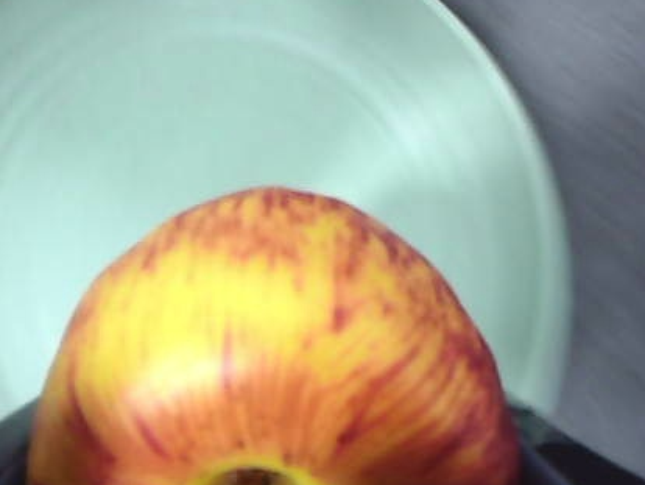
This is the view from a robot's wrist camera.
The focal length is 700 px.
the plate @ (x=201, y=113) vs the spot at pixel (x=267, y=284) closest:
the spot at pixel (x=267, y=284)
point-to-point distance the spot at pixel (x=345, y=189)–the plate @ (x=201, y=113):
2.1 inches
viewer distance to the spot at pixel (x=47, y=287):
8.6 inches
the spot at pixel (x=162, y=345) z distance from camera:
3.0 inches
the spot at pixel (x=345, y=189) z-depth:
8.5 inches
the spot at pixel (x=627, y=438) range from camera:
8.2 inches
